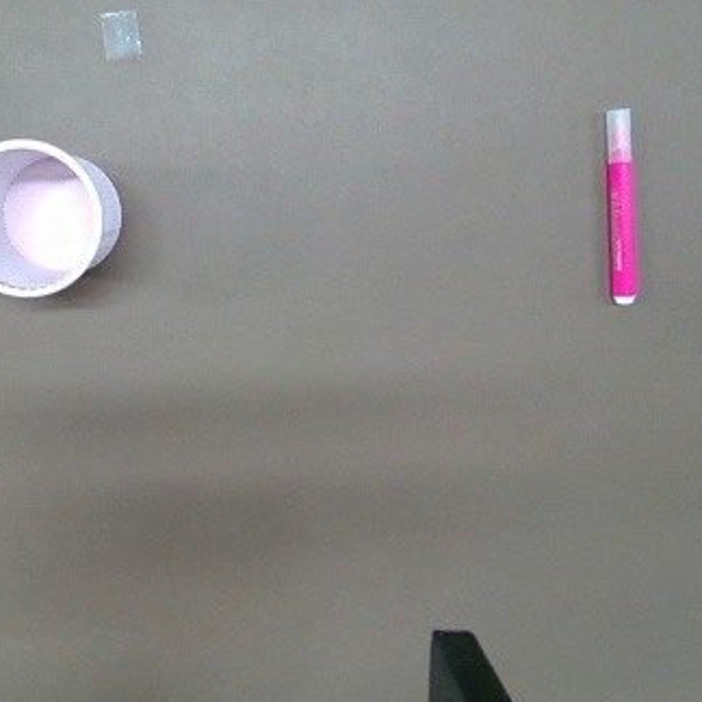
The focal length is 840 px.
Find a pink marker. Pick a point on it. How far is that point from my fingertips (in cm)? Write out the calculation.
Where the fingertips would meet: pixel (185, 649), depth: about 16.4 cm
Pink marker: pixel (625, 267), depth: about 57.3 cm
Forward = object depth - fingertip depth = 57.3 - 16.4 = 40.9 cm
Right of the fingertips: about 27.5 cm
Down from the fingertips: about -10.7 cm
Distance = sqrt(forward^2 + right^2 + down^2) = sqrt(40.9^2 + 27.5^2 + (-10.7)^2) = 50.4 cm
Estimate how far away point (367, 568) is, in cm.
61.8
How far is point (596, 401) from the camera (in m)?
0.60
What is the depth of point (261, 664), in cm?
63.1
